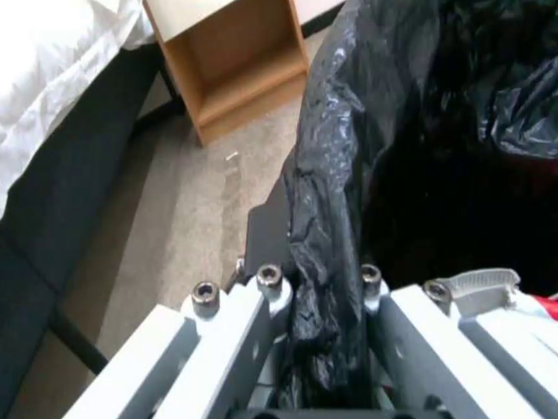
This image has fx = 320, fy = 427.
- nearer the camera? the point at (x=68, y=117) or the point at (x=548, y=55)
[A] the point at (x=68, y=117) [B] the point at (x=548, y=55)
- [B]
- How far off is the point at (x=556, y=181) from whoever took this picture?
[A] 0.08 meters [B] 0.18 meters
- [B]
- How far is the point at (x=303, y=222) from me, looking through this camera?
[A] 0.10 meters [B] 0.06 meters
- [A]
